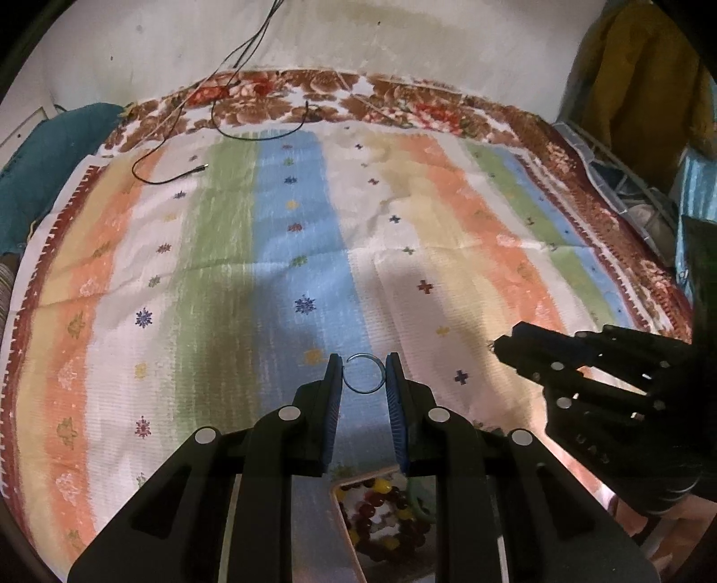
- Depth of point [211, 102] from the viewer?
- 535 millimeters
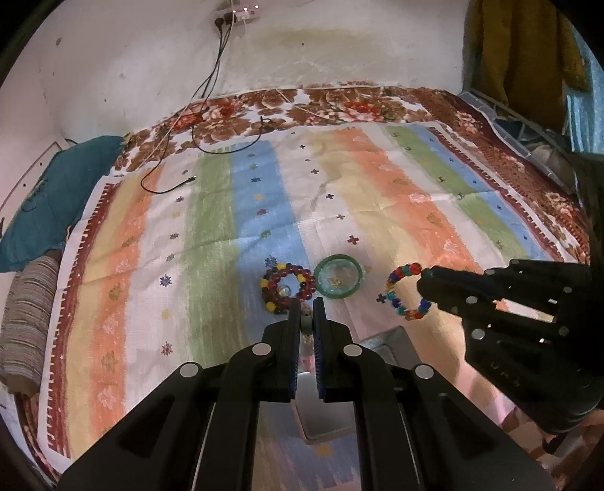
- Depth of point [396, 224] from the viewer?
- 415 millimeters
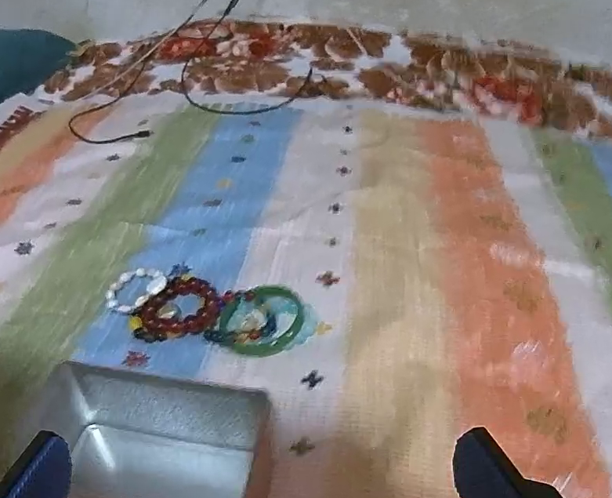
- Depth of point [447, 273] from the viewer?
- 453 millimeters
